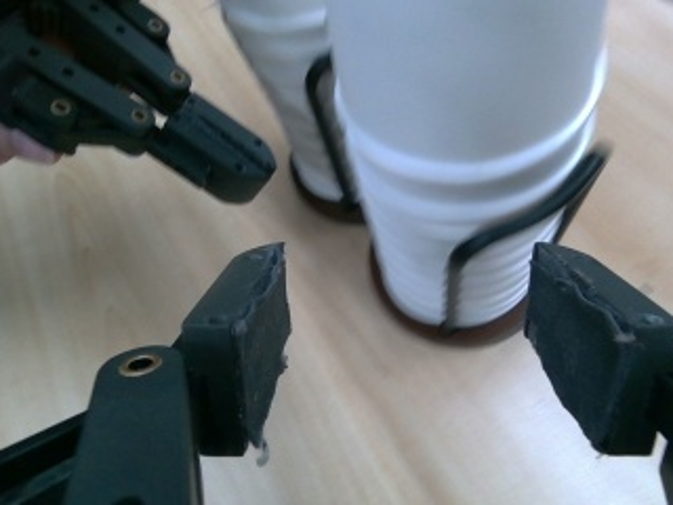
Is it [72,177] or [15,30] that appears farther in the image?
[72,177]

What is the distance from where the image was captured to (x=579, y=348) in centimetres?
7.6

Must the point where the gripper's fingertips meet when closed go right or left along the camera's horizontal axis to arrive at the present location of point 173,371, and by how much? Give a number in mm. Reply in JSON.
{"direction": "left", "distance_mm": 40}

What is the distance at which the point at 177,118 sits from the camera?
0.176 meters

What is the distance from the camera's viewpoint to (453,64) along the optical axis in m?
0.110

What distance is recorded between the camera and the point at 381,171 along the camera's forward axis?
0.495 feet

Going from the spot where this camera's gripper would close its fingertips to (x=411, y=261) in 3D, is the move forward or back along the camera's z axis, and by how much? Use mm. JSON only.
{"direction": "forward", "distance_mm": 84}

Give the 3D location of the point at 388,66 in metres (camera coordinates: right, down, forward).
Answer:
(0.014, -0.049, 0.119)

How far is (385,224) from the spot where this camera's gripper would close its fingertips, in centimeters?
7.1

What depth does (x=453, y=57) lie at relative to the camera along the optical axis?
0.109m

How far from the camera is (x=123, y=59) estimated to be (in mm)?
173

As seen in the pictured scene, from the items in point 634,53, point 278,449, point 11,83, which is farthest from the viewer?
point 634,53

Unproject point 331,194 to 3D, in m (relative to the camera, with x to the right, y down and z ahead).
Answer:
(-0.003, -0.037, 0.294)

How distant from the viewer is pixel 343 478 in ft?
0.771

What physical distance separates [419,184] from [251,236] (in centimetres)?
19.5

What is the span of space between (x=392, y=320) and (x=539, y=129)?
16.2 centimetres

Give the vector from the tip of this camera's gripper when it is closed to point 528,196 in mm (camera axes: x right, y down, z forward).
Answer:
(46, -25, 34)

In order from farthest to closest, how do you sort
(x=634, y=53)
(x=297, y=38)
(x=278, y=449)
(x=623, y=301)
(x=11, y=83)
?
1. (x=634, y=53)
2. (x=278, y=449)
3. (x=297, y=38)
4. (x=11, y=83)
5. (x=623, y=301)

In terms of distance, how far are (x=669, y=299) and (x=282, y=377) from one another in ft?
0.723

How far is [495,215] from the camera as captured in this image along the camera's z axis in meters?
0.150

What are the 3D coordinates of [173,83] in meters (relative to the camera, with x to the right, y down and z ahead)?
(-0.060, -0.063, 0.174)

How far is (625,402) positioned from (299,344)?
0.724ft

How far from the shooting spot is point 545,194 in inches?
5.84

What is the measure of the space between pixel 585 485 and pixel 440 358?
9.0 cm

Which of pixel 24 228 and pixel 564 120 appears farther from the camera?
pixel 24 228

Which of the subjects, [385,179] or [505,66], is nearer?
[505,66]

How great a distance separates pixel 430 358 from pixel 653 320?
0.641 ft
